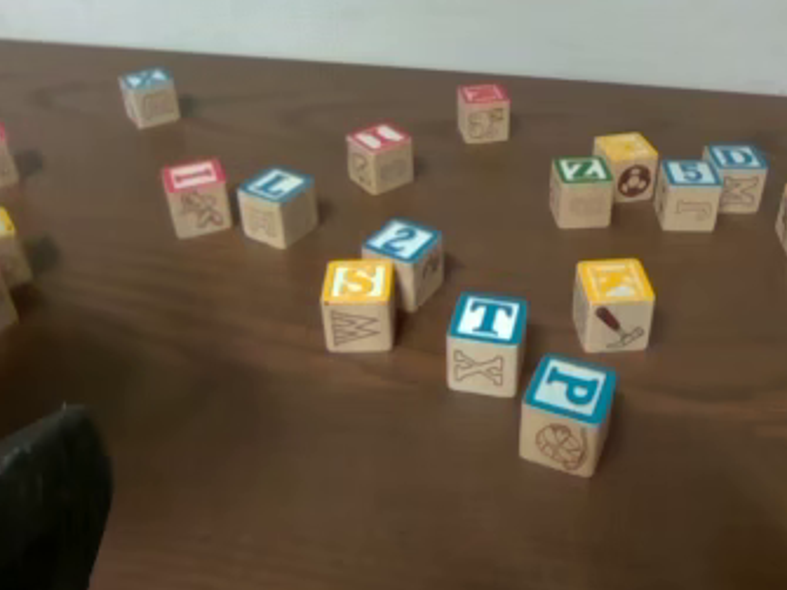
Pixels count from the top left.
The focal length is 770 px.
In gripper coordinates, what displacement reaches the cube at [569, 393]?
Right: 3.0 cm / down: 11.3 cm / forward: 15.7 cm.
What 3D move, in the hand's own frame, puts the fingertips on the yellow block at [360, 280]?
Left: 5.8 cm / down: 10.5 cm / forward: 22.6 cm.
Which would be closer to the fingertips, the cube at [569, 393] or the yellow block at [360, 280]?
The cube.
